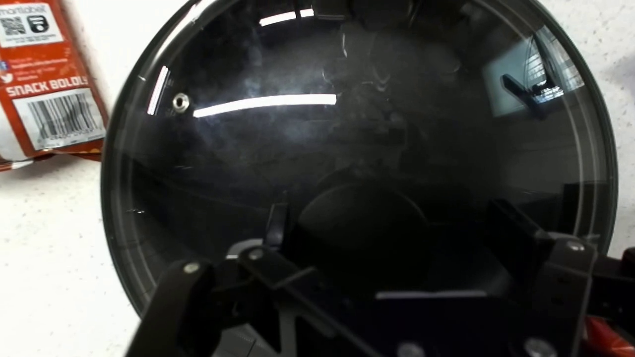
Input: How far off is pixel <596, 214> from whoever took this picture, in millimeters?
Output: Looks like 206 mm.
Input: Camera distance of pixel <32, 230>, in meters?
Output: It's 0.276 m away.
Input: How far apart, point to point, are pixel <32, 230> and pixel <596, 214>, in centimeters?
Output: 38.2 cm
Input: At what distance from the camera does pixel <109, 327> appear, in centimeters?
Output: 28.9 cm from the camera.
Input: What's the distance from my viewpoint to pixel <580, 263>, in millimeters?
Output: 104 mm.
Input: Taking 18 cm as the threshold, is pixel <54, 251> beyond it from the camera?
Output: Yep.
